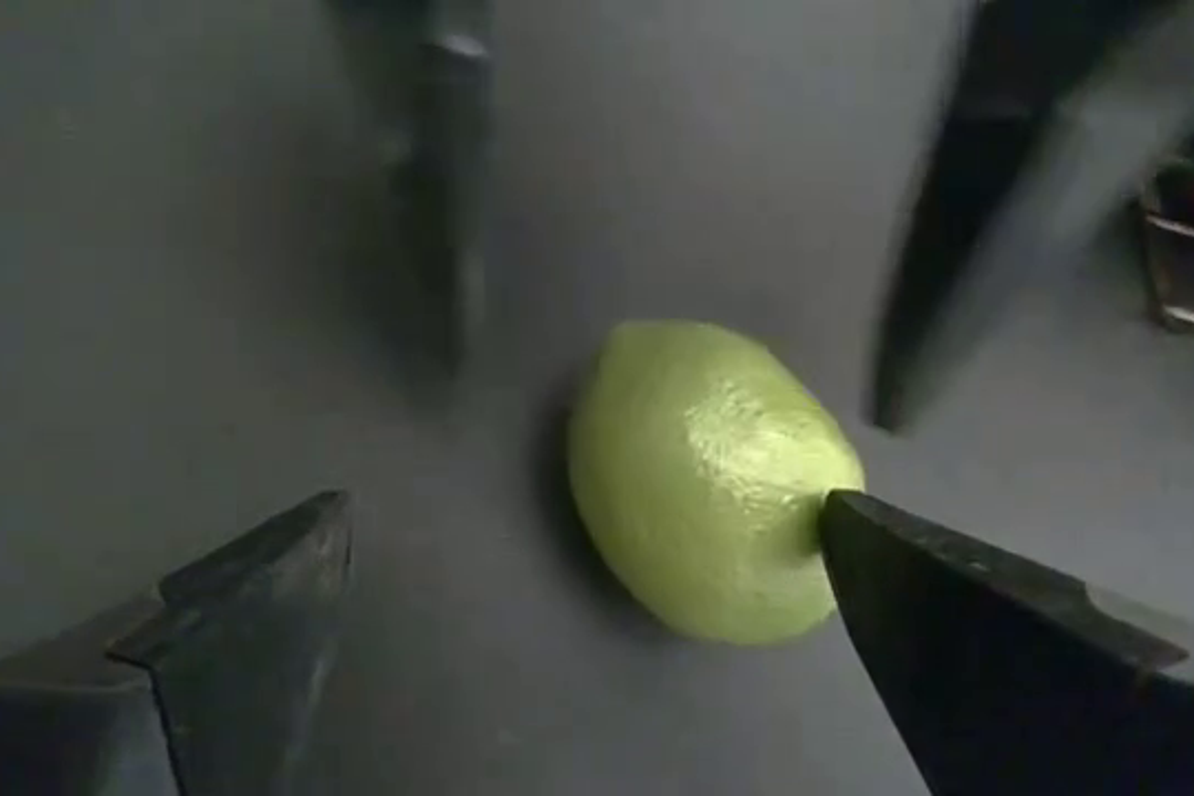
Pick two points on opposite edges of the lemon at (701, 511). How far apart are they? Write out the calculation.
True span ≈ 5.4 cm
Opposite edges: (674, 629), (743, 337)
Span in pixels = √((743 - 674)² + (629 - 337)²) = 300 px
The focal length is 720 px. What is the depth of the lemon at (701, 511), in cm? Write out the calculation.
Distance from the camera = focal length × true span / span in pixels = 720 × 5.4 / 300 = 13.0 cm
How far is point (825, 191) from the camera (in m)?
0.191
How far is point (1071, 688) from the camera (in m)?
0.064
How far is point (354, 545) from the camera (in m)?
0.145
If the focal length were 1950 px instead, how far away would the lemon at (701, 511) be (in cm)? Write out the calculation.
Distance from the camera = focal length × true span / span in pixels = 1950 × 5.4 / 300 = 35.1 cm
